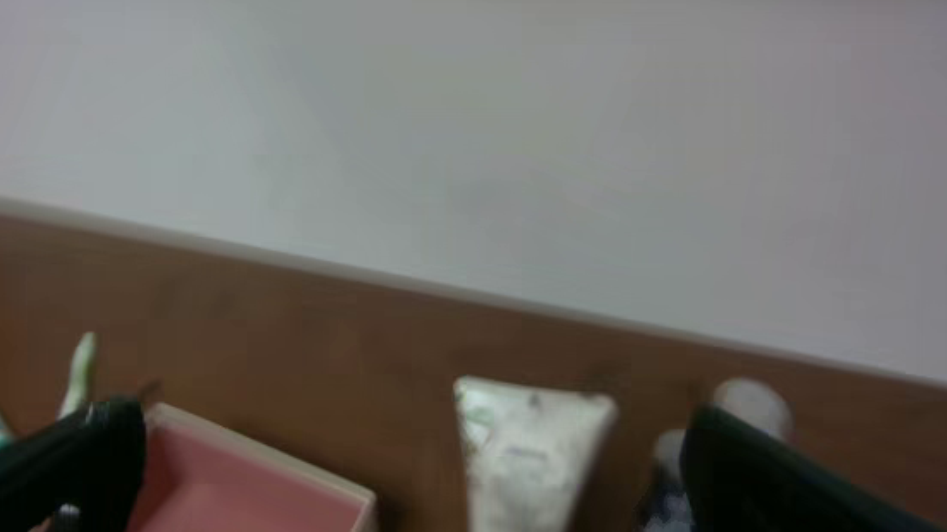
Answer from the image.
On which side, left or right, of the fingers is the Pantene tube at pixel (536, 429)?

Hmm, right.

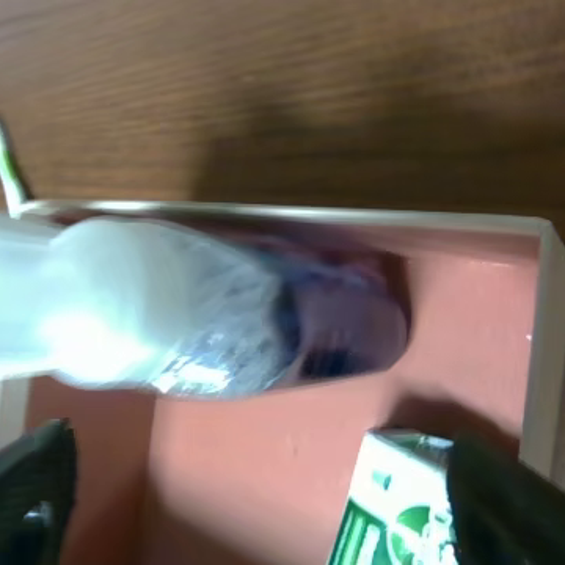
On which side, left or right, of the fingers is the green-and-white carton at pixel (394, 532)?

Hmm, right.

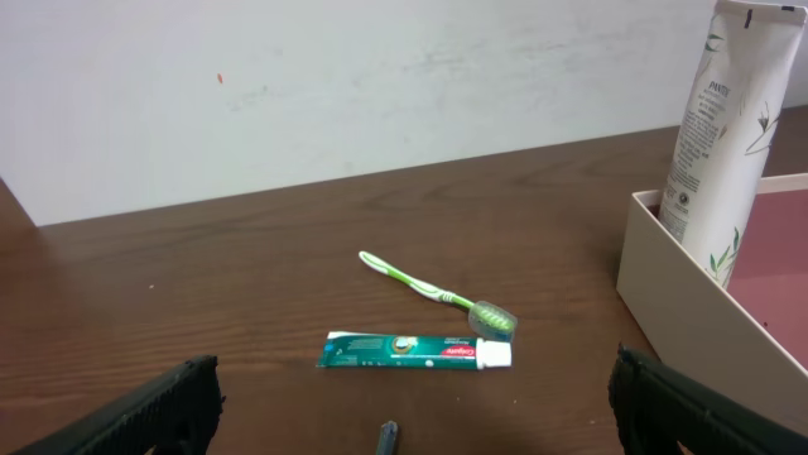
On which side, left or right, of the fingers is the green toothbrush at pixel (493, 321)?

Hmm, right.

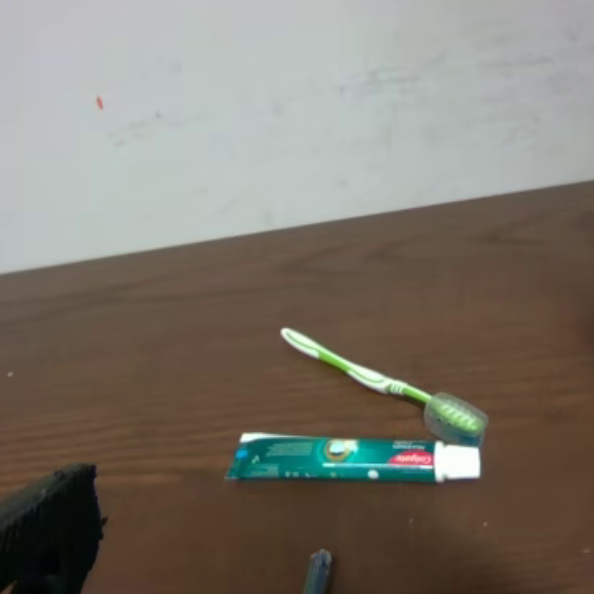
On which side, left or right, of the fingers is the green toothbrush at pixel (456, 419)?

Hmm, right.

